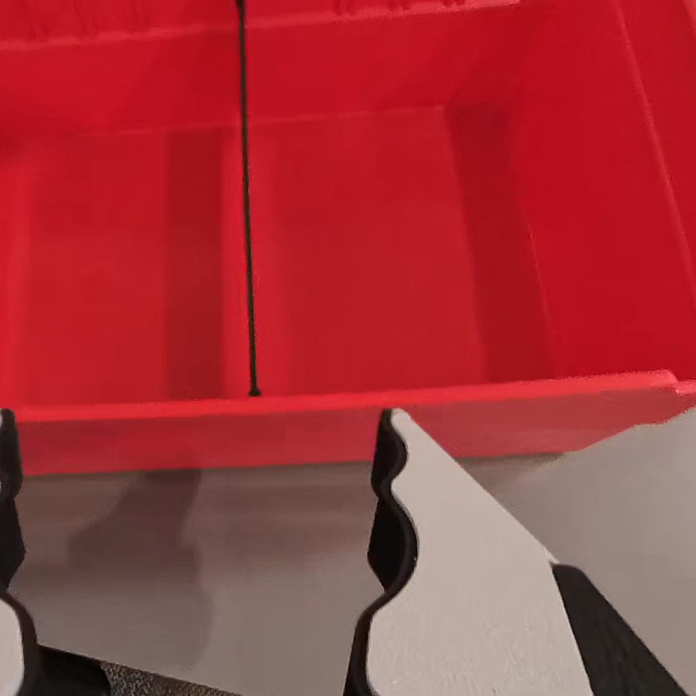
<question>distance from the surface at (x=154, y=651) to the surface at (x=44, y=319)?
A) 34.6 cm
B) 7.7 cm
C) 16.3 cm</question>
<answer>C) 16.3 cm</answer>
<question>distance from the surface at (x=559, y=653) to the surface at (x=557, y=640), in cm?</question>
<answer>0.2 cm</answer>
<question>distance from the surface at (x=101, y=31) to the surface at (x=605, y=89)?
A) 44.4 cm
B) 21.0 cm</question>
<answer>B) 21.0 cm</answer>
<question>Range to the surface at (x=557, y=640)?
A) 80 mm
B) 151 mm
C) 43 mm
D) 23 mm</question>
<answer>A) 80 mm</answer>
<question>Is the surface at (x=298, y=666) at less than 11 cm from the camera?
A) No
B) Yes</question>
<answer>A) No</answer>
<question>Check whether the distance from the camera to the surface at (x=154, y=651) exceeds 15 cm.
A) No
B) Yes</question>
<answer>B) Yes</answer>
